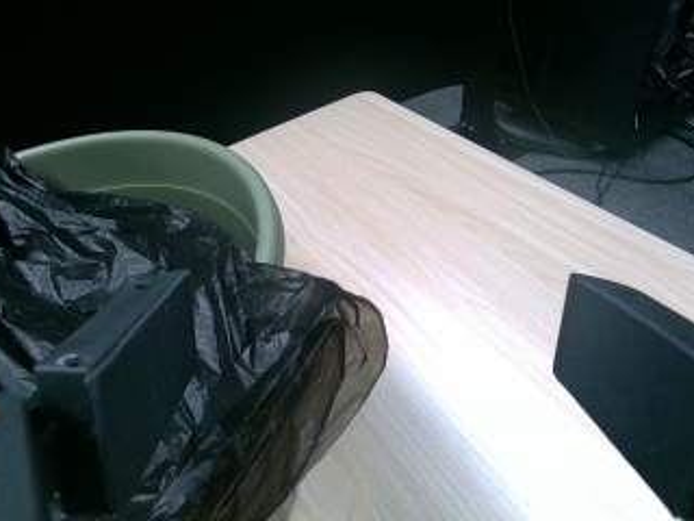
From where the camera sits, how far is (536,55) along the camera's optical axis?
1530 mm

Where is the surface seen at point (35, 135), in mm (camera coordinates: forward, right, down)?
(1082, -737, -296)

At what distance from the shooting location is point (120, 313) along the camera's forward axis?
7.0 cm

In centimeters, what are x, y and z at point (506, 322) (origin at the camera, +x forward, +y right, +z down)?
(38.3, 12.7, 5.0)

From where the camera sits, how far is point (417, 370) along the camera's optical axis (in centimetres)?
35.9

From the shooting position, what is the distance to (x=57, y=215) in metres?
0.20

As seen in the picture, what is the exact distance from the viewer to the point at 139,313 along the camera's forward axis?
0.07 m

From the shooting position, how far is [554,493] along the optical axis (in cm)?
28.8

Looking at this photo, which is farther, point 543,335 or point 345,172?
point 345,172

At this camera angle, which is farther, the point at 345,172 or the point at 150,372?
the point at 345,172

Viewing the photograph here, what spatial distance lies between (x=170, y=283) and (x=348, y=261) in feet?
1.22

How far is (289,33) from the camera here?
128.8 cm

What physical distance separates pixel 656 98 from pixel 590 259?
1.50m

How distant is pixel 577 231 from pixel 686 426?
1.371ft

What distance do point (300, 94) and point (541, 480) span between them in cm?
131.4

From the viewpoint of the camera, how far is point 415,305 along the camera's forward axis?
0.40 metres

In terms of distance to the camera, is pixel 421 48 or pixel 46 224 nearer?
pixel 46 224

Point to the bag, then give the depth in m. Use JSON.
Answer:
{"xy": [3, 261], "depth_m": 0.186}
